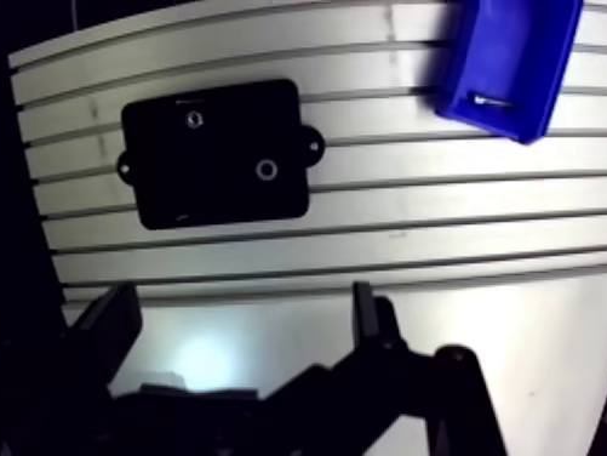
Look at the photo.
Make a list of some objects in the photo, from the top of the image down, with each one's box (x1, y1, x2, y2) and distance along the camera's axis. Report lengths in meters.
1. blue plastic bin: [436, 0, 583, 143]; 0.453 m
2. metal ring: [256, 159, 279, 182]; 0.498 m

